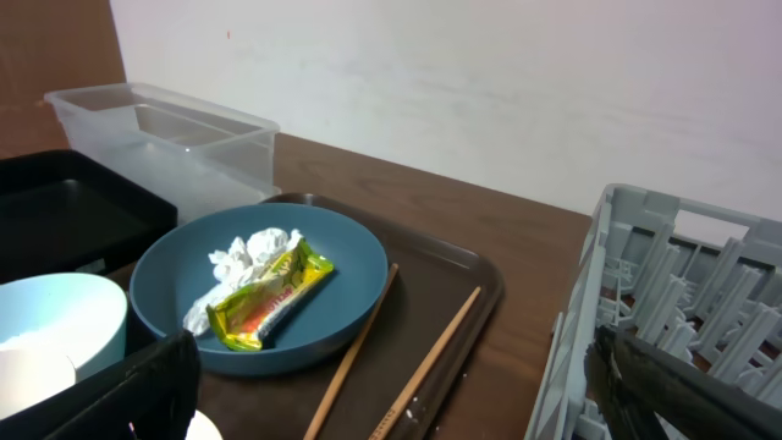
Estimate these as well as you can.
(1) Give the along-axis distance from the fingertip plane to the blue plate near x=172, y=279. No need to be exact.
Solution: 8 inches.
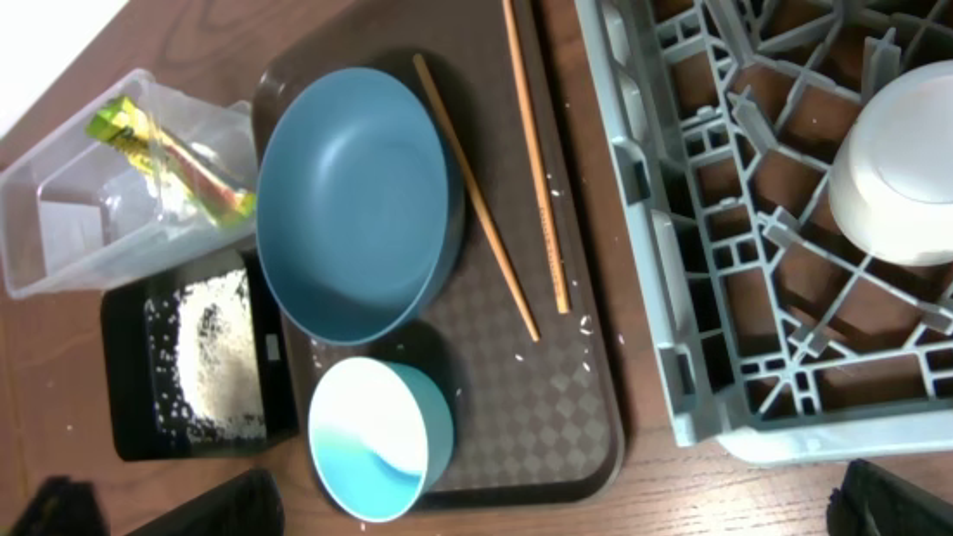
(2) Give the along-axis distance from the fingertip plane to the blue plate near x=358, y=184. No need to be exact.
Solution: 15 inches.
